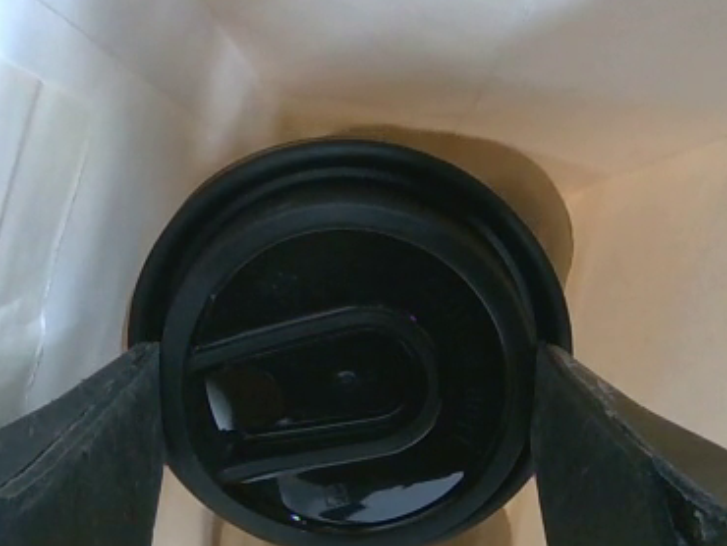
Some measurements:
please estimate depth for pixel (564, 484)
around 12 centimetres
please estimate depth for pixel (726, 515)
around 7 centimetres
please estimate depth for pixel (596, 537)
around 11 centimetres
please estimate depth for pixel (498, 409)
around 14 centimetres
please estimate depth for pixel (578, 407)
around 12 centimetres
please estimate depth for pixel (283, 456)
around 14 centimetres
